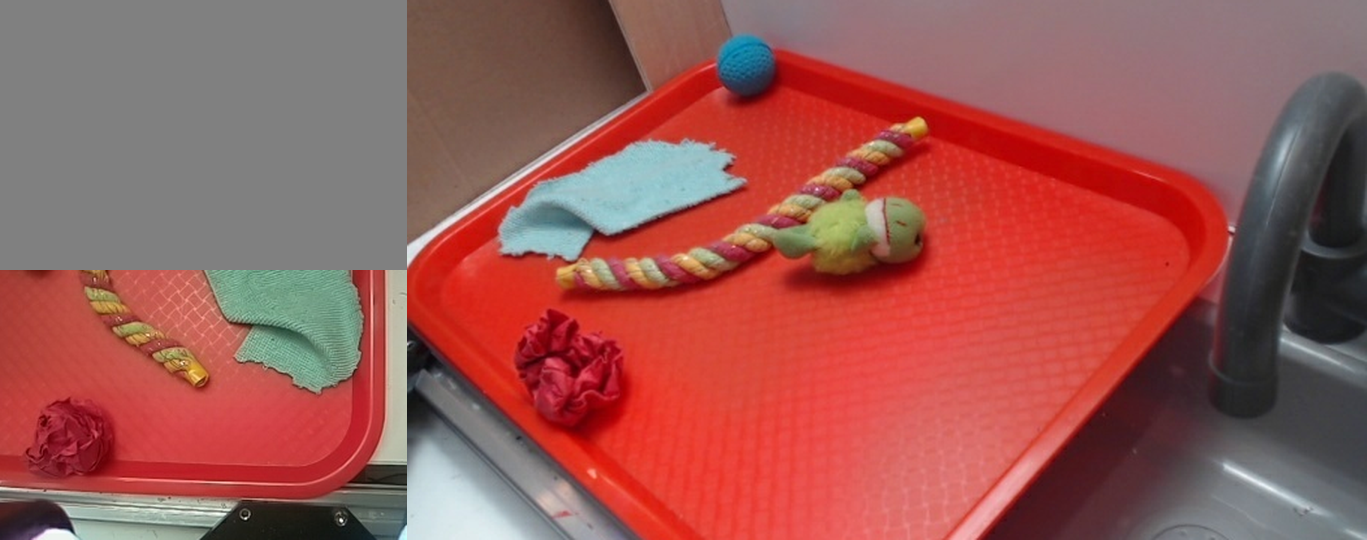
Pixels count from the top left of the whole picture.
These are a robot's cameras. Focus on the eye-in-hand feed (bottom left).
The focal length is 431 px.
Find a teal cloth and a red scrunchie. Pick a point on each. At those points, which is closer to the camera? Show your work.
Teal cloth: at (286, 285), depth ≈ 28.6 cm
Red scrunchie: at (69, 439), depth ≈ 25.2 cm
Compare the depths: 25.2 < 28.6
Answer: red scrunchie
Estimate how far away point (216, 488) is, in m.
0.272
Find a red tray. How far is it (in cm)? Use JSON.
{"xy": [261, 434], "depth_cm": 28.3}
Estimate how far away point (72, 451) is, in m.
0.252
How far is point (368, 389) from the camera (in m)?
0.278
